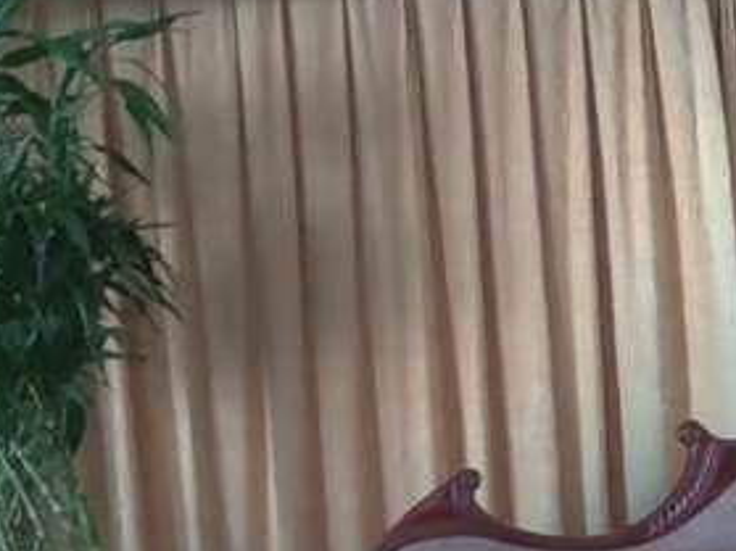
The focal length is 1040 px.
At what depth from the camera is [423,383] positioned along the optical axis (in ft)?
10.131

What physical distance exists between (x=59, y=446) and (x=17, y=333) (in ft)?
0.970

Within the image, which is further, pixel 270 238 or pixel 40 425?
pixel 270 238

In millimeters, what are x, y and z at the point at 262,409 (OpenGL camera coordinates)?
(-310, -406, -3144)

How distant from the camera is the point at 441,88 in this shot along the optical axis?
10.449 ft

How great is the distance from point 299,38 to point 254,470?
4.238 feet

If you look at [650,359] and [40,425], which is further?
[650,359]

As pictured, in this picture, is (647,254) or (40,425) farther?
(647,254)

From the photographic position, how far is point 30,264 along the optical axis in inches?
96.70

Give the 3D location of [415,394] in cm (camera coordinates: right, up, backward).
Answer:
(14.4, -35.4, -308.8)

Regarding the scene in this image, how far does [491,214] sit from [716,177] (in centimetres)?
66.8

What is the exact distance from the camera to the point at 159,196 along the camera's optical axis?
322.1 centimetres

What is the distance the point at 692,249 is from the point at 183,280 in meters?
1.511

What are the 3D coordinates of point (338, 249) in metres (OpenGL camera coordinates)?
(-0.079, 0.072, -3.169)

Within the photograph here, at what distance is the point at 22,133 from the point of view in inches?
99.73

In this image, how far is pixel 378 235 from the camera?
3.160 m

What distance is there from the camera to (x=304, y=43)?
10.638ft

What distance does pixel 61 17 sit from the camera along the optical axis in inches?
130.35

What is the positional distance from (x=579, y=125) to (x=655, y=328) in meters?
0.644

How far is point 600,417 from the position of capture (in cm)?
300.7

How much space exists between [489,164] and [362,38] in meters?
0.529
